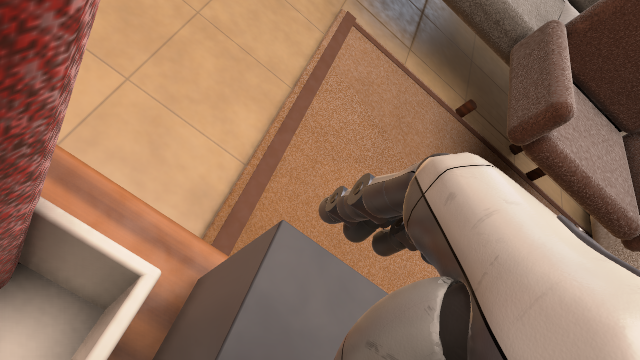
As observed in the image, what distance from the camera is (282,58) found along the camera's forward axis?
1.834 meters

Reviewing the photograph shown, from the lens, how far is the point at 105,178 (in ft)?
1.540

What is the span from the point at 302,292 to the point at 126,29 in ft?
4.586

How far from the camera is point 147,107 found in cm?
137.1

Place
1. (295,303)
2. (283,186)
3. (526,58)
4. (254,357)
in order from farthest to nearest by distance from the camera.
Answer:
(526,58) > (283,186) > (295,303) > (254,357)

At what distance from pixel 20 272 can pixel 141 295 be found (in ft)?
0.486

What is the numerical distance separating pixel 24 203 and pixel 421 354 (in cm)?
23.9

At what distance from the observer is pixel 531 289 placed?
3.13 inches

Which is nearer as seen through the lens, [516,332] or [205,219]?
[516,332]

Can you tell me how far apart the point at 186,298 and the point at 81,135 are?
941mm

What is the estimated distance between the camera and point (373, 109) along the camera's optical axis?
78.94 inches

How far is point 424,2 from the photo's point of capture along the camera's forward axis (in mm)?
2874

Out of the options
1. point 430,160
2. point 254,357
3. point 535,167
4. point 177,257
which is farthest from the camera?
point 535,167

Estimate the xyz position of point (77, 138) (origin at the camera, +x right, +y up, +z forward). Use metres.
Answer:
(-0.655, 0.112, 1.206)

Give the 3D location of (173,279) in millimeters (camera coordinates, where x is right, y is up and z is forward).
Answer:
(-152, -103, 464)

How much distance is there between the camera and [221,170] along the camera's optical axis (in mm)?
1428

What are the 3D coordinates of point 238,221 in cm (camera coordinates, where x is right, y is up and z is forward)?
(-24.6, -12.5, 134.8)

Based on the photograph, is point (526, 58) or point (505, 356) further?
point (526, 58)

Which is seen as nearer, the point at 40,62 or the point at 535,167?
the point at 40,62

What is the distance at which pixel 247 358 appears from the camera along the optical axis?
287 mm

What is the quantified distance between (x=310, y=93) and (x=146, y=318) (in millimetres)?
1450

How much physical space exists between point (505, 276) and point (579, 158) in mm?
1960

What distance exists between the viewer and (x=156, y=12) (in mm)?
1553
